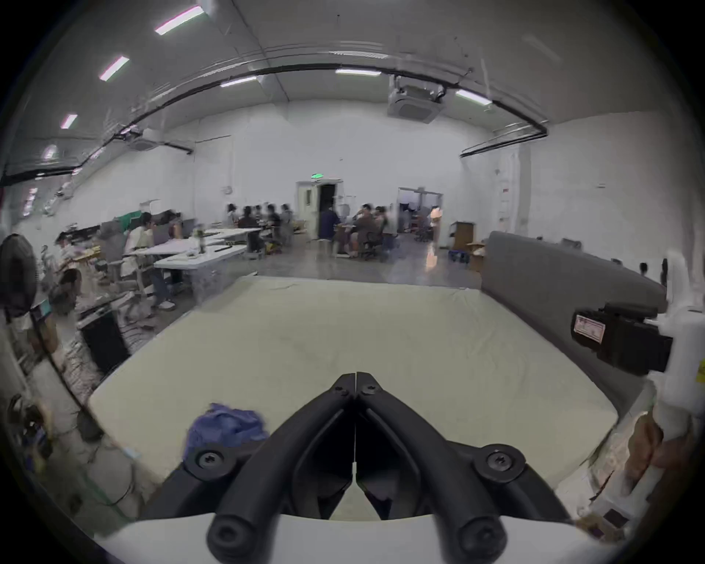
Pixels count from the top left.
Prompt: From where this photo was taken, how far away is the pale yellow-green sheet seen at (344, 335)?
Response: 87.7 centimetres

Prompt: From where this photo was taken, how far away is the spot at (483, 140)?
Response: 593.9 centimetres

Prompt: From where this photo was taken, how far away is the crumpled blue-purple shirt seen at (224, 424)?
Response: 33.5 centimetres

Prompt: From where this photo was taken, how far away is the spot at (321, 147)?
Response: 612.3 centimetres

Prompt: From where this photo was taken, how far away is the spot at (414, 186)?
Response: 668.5 centimetres

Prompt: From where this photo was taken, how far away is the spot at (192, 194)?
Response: 632.1 centimetres

